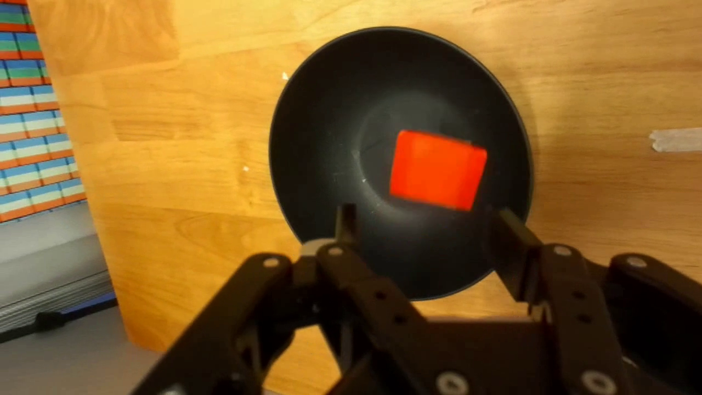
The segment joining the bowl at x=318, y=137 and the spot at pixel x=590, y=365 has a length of 265 millimetres.
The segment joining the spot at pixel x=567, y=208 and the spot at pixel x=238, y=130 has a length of 287 millimetres.
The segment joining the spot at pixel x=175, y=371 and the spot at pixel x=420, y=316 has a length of 51 millimetres.
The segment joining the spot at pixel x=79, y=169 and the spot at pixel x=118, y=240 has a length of 107 millimetres.
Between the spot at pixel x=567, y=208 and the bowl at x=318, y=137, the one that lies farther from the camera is the bowl at x=318, y=137.
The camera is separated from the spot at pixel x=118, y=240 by 550 millimetres.
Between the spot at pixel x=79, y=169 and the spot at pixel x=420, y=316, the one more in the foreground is the spot at pixel x=420, y=316.
